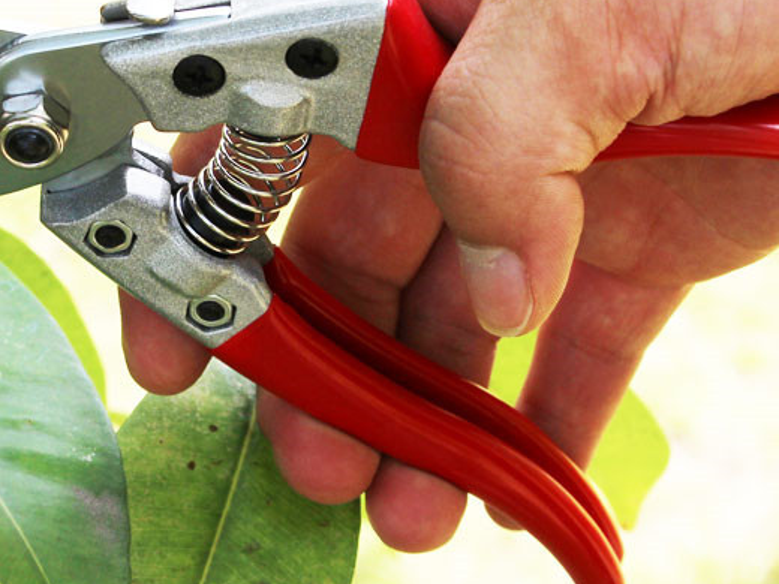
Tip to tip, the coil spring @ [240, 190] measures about 2.7 cm.
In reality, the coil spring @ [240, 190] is 1.6 cm wide.
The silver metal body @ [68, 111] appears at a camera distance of 35.0 cm.
